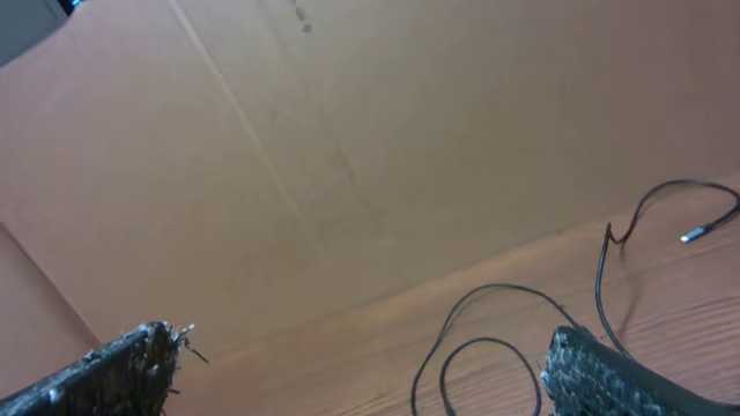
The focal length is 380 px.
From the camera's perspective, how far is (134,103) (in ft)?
2.358

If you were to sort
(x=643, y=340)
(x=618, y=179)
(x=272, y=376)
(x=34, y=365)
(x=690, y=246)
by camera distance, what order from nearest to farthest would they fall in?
(x=643, y=340)
(x=690, y=246)
(x=618, y=179)
(x=272, y=376)
(x=34, y=365)

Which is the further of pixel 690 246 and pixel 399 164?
pixel 399 164

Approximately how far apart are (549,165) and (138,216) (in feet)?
2.737

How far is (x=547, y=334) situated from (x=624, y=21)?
46.7 centimetres

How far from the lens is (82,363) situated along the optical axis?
0.070m

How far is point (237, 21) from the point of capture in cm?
63.3

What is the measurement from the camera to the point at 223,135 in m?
0.714

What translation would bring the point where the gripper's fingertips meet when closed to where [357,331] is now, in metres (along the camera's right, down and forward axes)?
(-0.017, 0.204, 0.622)

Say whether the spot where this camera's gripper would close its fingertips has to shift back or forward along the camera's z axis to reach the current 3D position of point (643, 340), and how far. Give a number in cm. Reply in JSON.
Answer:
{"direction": "forward", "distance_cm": 32.3}

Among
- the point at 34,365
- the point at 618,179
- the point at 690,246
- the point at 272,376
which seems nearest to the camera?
the point at 690,246

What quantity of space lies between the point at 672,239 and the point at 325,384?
0.569 m

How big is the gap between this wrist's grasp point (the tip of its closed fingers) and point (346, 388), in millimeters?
559

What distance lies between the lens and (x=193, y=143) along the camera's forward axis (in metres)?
0.730

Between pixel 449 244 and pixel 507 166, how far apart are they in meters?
0.180

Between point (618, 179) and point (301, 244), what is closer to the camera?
point (618, 179)

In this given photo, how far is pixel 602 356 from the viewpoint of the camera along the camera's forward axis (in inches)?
2.93

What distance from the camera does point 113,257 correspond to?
2.838 feet

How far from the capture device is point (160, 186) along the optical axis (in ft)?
2.547

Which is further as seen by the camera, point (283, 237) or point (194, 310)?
point (194, 310)

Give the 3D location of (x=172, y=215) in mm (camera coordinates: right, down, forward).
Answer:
(-414, 20, 797)

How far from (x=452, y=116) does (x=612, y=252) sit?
32.6cm

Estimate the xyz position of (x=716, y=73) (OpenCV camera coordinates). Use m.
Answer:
(0.520, -0.198, 0.554)

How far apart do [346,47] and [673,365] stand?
60.1 cm

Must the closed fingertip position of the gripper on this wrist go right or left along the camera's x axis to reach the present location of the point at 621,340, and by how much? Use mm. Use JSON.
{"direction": "right", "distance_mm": 296}

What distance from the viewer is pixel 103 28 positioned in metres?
0.674

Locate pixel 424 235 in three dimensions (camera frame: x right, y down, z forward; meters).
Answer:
(0.112, 0.056, 0.723)
